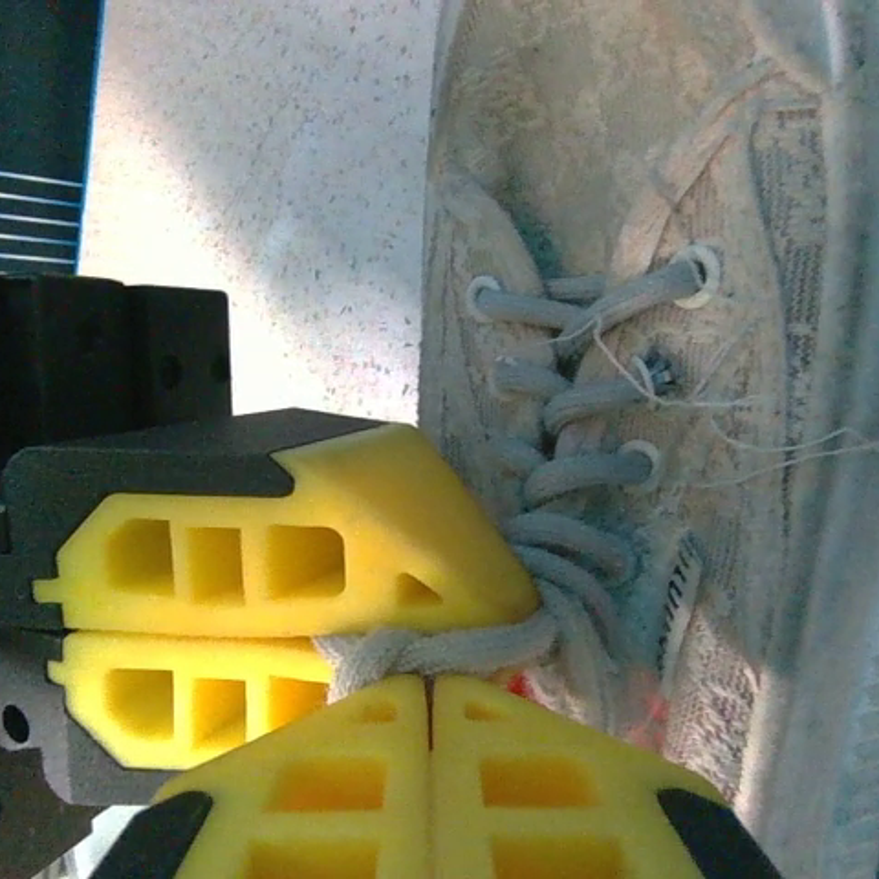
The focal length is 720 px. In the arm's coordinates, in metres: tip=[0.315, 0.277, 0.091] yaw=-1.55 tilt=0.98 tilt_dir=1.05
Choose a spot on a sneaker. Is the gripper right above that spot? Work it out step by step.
Sneaker: at (685, 348)
Going straight down, the gripper lands at: (564, 671)
Gap right in the picture ≈ 0.016 m
Gap up in the picture ≈ 0.048 m
Picture right, in the arm's axes = (cos(yaw), sin(yaw)) = (cos(-1.55), sin(-1.55)) = (0.021, -1.000)
Picture up, in the arm's axes = (-sin(yaw), cos(yaw)) = (1.000, 0.021)
Move = gap right × picture right + gap up × picture up = 0.016 × (0.021, -1.000) + 0.048 × (1.000, 0.021) = (0.048, -0.015) m
Target = tip + move = (0.315, 0.277) + (0.048, -0.015) = (0.363, 0.262) m
Length of the move = √(0.048² + (-0.015)²) = 0.050 m
Lined up (within 0.02 m)? 0.050 ≥ 0.02, so no
